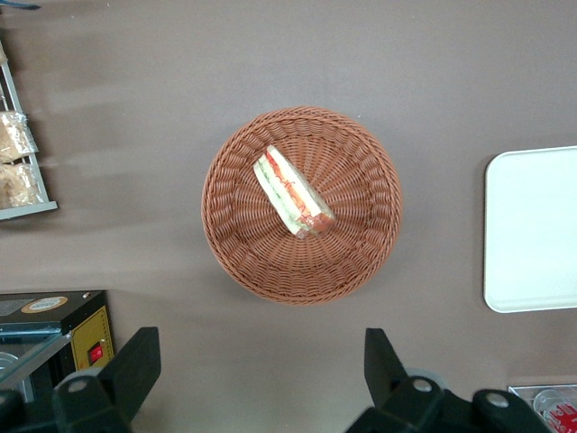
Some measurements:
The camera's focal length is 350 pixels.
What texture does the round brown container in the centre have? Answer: It has a woven texture of concentric rings.
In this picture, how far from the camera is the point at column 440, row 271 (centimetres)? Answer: Approx. 58.0 centimetres
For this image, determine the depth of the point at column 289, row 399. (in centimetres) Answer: Approx. 63.2 centimetres
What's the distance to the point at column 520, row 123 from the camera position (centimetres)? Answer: Approx. 53.3 centimetres
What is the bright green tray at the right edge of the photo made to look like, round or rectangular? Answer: It's white, not green, and rectangular.
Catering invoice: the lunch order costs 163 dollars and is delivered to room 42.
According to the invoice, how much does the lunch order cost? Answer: The lunch order costs 163 dollars.
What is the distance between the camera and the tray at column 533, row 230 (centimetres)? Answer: Approx. 56.1 centimetres
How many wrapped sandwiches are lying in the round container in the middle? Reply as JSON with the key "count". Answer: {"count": 1}
